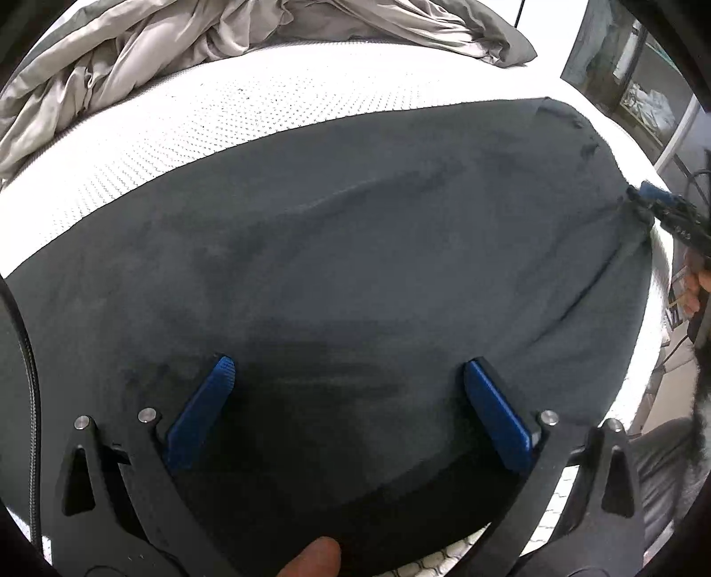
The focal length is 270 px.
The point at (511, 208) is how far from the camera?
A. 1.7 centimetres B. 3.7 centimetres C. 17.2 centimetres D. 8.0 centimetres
C
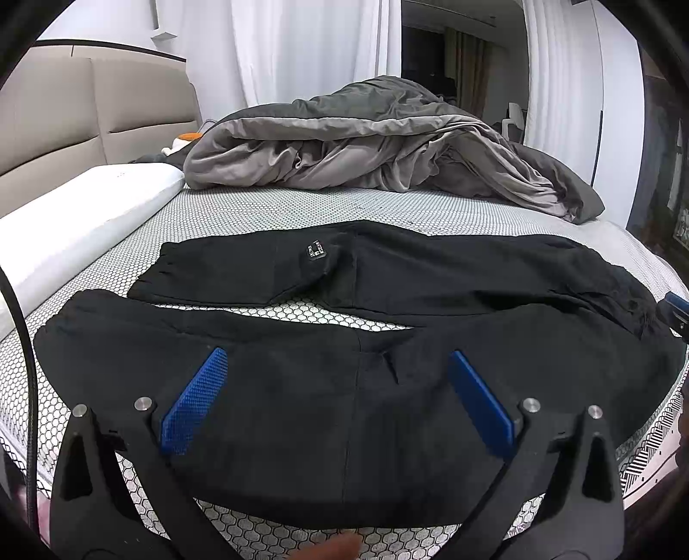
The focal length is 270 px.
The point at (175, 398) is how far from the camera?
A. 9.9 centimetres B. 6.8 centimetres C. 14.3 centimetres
B
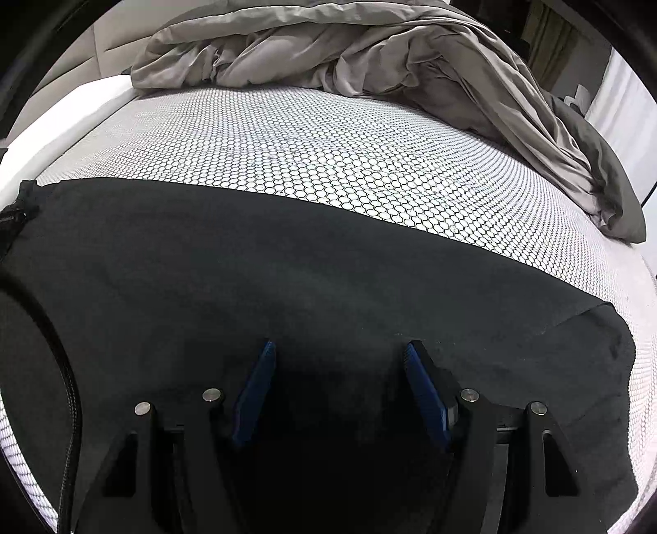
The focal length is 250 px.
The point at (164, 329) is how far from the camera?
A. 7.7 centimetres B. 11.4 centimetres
B
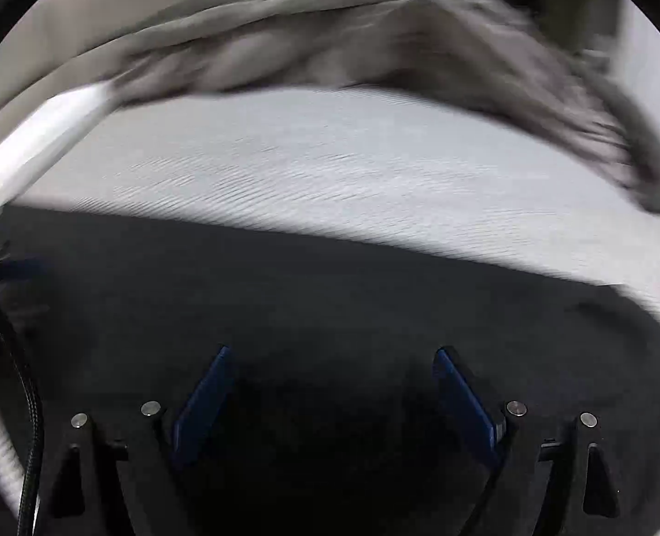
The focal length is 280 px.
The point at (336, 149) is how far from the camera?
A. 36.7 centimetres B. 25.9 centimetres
B
